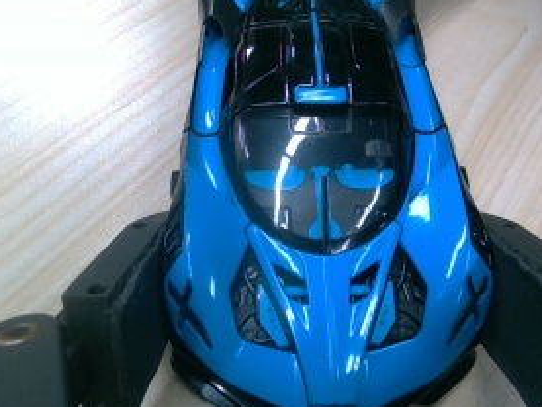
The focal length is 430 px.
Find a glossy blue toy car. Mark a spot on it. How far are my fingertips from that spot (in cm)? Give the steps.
Where the fingertips would meet: at (314, 241), depth ≈ 11.4 cm
Glossy blue toy car: at (327, 253), depth ≈ 7.7 cm
Forward = object depth - fingertip depth = 7.7 - 11.4 = -3.7 cm
Right of the fingertips ≈ -0.1 cm
Down from the fingertips ≈ 0.0 cm
Distance = √(forward² + right² + down²) = √((-3.7)² + (-0.1)² + 0.0²) = 3.7 cm
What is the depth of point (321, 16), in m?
0.094
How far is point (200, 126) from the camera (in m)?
0.089
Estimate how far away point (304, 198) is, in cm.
8.1
